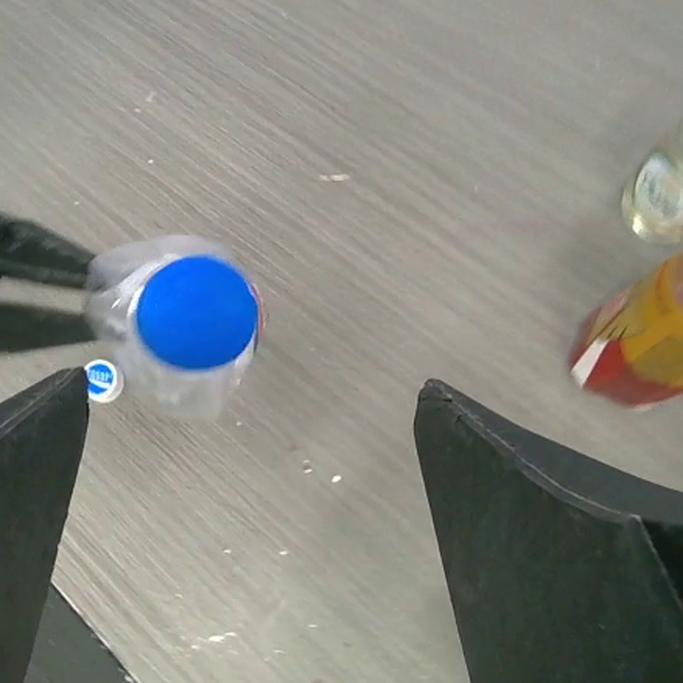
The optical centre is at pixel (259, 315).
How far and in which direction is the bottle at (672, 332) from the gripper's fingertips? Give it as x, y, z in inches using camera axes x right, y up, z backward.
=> 8.6, 0.4, -6.5
